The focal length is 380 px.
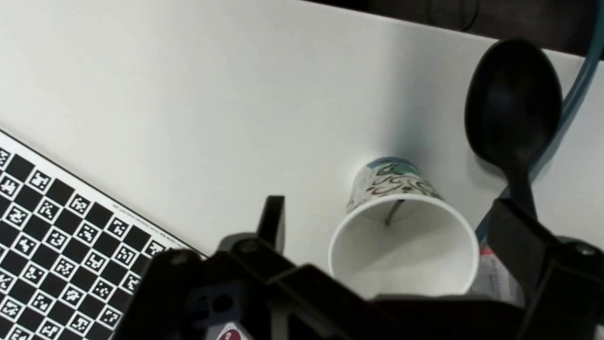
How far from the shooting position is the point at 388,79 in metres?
0.300

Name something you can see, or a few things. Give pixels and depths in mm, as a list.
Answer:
- stirrer [394,213]: 331 mm
- bottom cup [403,245]: 303 mm

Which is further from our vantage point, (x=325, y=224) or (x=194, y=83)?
(x=325, y=224)

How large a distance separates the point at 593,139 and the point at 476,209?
10.3 cm

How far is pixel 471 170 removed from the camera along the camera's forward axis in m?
0.317

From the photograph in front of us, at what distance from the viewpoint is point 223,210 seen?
0.361 meters

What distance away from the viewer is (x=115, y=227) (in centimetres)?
36.9

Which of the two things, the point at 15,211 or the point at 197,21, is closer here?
the point at 197,21

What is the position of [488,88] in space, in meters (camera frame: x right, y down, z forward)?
(0.125, -0.055, 0.253)

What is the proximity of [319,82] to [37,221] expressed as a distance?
0.290 meters

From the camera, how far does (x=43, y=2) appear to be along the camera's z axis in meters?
0.316

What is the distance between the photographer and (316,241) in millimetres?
361

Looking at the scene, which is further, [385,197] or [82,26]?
[82,26]

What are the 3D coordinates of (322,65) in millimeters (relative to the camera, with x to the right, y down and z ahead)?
(17, -82, 302)

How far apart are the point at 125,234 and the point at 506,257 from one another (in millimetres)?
336

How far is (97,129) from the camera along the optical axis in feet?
1.141

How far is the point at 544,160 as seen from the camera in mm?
306

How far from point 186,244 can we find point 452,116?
27.0 centimetres
